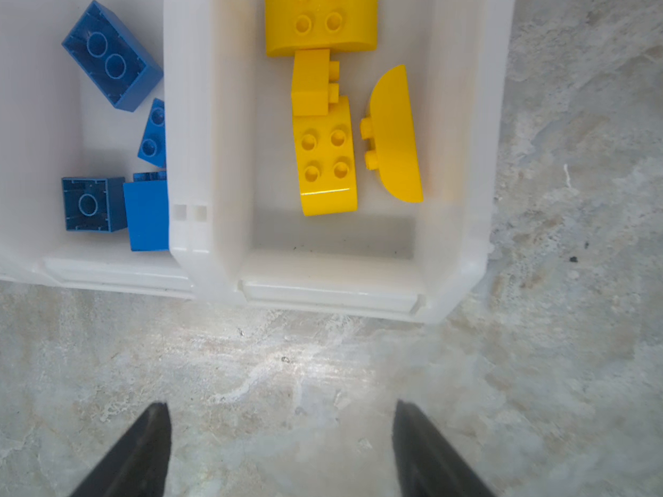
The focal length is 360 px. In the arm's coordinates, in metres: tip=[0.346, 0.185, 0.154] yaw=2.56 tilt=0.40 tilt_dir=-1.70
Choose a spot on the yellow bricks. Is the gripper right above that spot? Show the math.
Yellow bricks: at (326, 154)
Where the gripper would land: (312, 300)
Gap right in the image ≈ 0.005 m
Gap up in the image ≈ 0.071 m
Image right, in the arm's axes = (cos(yaw), sin(yaw)) = (cos(2.56), sin(2.56)) = (-0.836, 0.549)
Image up, in the arm's axes = (-sin(yaw), cos(yaw)) = (-0.549, -0.836)
Move = gap right × image right + gap up × image up = 0.005 × (-0.836, 0.549) + 0.071 × (-0.549, -0.836) = (-0.043, -0.057) m
Target = tip + move = (0.346, 0.185) + (-0.043, -0.057) = (0.303, 0.128) m
Distance to move = √((-0.043)² + (-0.057)²) = 0.071 m
Lined up (within 0.02 m)? 0.071 ≥ 0.02, so no
